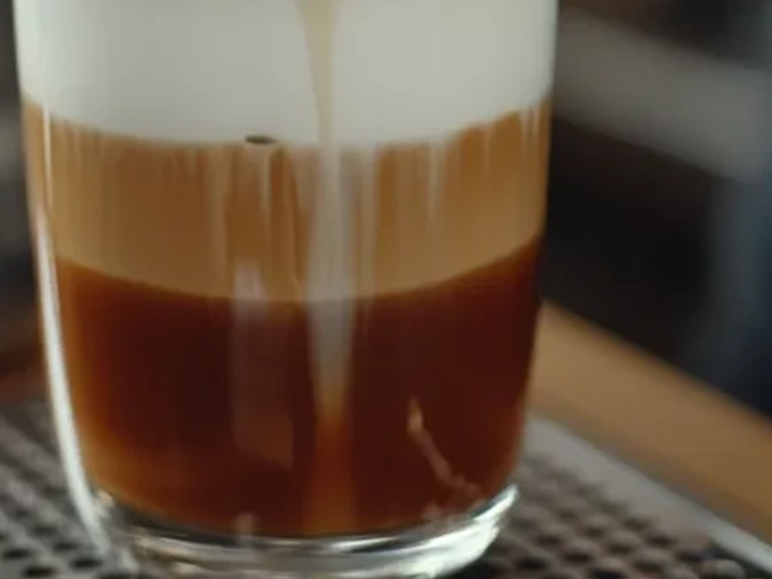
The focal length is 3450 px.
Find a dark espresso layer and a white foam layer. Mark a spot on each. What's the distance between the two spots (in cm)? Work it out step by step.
Dark espresso layer: pixel (277, 411), depth: about 56.1 cm
White foam layer: pixel (270, 54), depth: about 54.4 cm
Difference across the image: about 5.8 cm
Depth difference = 56.1 - 54.4 = 1.7 cm
Straight-line distance = sqrt(difference across the image^2 + depth difference^2) = sqrt(5.8^2 + 1.7^2) = 6.0 cm
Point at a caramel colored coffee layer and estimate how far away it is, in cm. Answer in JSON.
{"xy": [290, 209], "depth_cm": 55.0}
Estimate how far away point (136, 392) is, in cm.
57.1
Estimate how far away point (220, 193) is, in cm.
55.1
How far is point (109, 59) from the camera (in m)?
0.553
